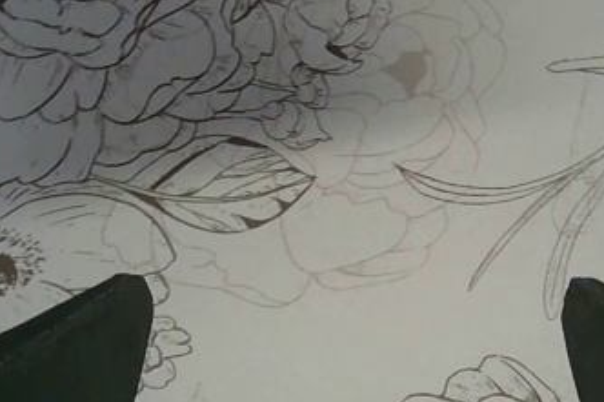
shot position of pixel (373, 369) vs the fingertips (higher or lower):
lower
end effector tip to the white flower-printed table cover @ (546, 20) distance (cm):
11.4
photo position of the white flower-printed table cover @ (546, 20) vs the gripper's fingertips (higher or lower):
higher
